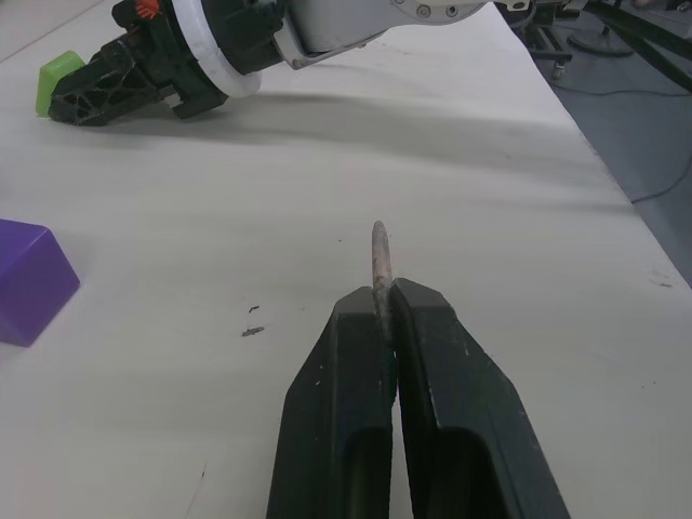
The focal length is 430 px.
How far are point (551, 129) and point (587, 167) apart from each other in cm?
4.1

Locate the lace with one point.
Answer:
[378,260]

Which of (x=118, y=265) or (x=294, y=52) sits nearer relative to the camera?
(x=118, y=265)

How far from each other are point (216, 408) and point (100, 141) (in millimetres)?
181

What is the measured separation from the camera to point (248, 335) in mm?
144

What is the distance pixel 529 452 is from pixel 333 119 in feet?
0.747

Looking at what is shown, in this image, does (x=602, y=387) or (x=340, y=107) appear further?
(x=340, y=107)

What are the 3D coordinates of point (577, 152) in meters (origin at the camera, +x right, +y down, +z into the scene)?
(0.129, -0.059, 0.236)

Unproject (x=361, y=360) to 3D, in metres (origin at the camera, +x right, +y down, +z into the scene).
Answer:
(0.002, 0.016, 0.067)

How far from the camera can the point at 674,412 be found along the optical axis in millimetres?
128

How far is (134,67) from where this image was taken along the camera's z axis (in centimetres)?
21.2

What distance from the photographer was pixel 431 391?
0.062 m

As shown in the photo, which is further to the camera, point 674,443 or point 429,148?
point 429,148

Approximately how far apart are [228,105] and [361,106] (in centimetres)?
8.3

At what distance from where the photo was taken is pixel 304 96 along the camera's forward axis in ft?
0.903

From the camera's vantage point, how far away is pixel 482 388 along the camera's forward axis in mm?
64

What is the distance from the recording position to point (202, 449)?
0.117m

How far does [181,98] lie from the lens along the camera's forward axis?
0.228 metres
